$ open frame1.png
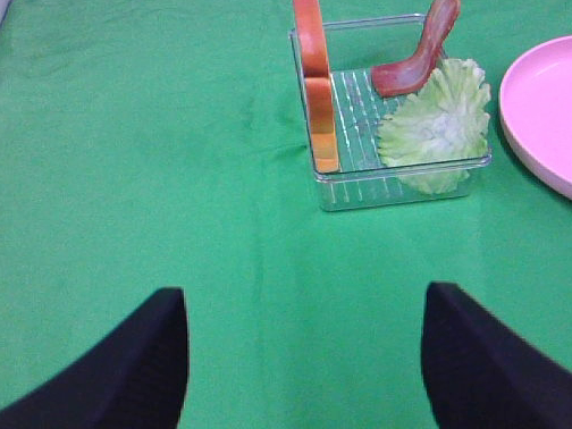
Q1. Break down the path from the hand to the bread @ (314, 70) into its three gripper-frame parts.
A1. 0.013 m to the right, 0.005 m up and 0.283 m forward, gripper frame.

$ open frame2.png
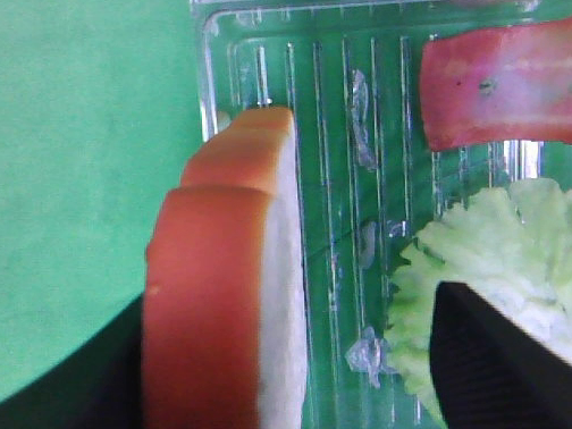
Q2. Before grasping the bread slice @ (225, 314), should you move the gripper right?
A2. no

